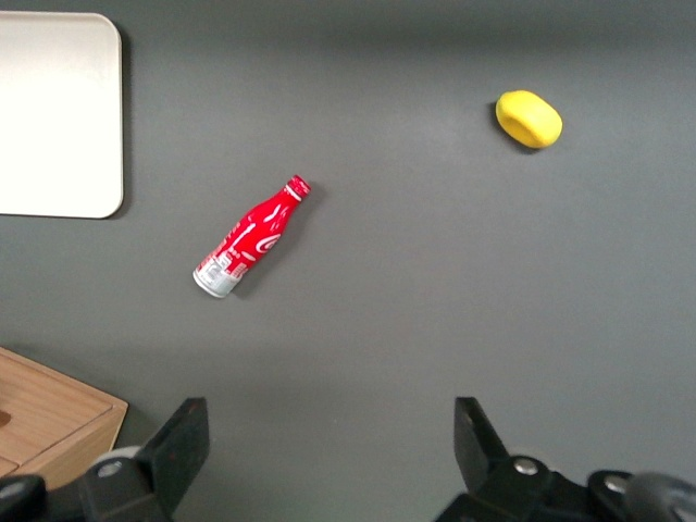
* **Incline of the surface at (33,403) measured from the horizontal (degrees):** 77
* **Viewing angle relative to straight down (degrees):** 6
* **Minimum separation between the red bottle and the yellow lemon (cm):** 25.2
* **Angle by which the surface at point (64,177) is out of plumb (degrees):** 90
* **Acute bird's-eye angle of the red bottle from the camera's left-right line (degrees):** 47
